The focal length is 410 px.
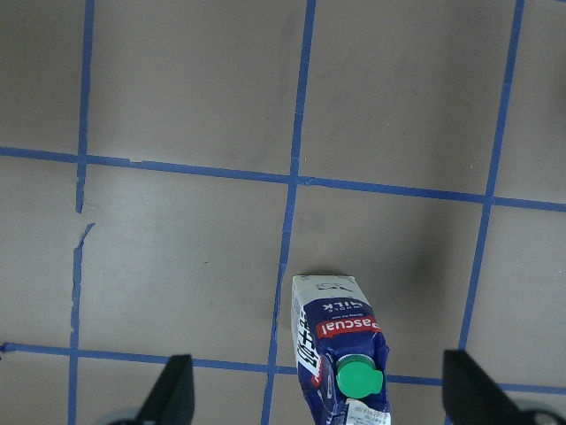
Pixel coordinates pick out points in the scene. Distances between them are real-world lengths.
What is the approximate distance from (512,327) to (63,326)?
0.559 metres

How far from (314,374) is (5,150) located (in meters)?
0.419

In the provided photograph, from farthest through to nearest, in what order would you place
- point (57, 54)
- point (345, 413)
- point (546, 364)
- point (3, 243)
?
1. point (546, 364)
2. point (3, 243)
3. point (57, 54)
4. point (345, 413)

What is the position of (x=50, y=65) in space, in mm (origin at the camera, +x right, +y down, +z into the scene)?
(-260, -163, 455)

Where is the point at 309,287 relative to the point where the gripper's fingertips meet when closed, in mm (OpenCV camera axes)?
(14, 22, 279)

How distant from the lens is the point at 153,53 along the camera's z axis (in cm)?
45.7

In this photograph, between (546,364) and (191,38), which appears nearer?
(191,38)

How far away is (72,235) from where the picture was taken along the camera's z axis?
1.590 ft

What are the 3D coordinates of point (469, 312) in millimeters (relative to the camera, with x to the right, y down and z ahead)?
(230, 124, 514)

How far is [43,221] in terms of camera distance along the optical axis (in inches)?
18.95

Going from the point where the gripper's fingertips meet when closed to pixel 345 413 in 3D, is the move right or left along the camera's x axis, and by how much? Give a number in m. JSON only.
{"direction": "right", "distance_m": 0.035}

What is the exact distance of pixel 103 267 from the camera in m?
0.491

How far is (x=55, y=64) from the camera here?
45.5 cm

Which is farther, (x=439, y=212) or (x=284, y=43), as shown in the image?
(x=439, y=212)

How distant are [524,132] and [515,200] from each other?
8.1 cm

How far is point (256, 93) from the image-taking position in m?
0.467

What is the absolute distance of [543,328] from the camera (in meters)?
0.521

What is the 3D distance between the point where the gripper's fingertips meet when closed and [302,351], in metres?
0.242

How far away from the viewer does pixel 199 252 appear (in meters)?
0.492

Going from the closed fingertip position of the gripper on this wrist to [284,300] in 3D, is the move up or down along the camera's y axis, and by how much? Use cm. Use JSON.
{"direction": "down", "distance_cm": 5.0}

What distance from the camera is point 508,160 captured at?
487 mm

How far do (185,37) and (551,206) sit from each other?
47.4 centimetres

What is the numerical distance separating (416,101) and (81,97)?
14.98 inches

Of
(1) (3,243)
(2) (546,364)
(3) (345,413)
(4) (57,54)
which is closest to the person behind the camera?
(3) (345,413)

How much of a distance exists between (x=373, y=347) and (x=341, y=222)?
19.1 centimetres

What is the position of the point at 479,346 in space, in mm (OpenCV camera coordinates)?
(247, 170, 521)
